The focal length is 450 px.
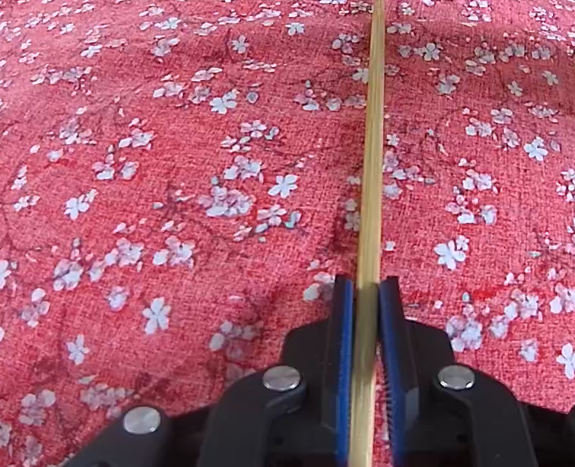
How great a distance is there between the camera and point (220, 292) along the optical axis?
127 millimetres

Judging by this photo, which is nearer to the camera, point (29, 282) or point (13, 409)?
point (13, 409)

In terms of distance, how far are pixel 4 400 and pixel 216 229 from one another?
0.088 metres

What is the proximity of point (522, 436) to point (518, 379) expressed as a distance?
2.29 inches

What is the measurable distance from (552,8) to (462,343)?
234 mm

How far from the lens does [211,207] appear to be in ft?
0.470

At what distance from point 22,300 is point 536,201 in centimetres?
17.9

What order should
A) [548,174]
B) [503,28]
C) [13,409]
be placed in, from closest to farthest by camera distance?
[13,409] < [548,174] < [503,28]

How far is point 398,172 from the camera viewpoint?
0.151m

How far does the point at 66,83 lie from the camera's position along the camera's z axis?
17.8 cm

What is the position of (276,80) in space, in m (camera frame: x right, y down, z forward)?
(-0.005, -0.062, 0.176)

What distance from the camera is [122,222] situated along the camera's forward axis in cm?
14.0

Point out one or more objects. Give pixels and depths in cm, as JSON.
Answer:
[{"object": "red floral tablecloth", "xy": [71, 160], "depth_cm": 15.4}, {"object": "bamboo chopstick", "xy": [373, 160], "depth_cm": 14.9}]

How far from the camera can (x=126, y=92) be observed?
0.173 metres

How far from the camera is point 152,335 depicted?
12.0 centimetres

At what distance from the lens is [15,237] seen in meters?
0.136

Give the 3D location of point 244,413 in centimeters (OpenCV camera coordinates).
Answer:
(-0.8, 3.1, 7.4)
